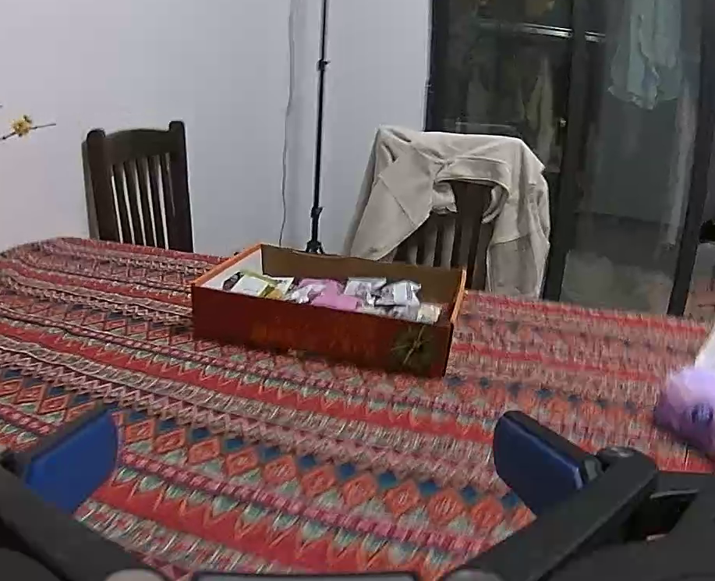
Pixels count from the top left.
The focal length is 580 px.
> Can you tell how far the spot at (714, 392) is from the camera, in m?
0.524
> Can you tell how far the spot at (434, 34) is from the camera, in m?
2.110
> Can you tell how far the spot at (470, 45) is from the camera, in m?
2.185
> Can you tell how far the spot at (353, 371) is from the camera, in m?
0.674
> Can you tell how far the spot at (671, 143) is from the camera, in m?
2.091
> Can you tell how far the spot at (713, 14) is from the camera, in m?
1.809
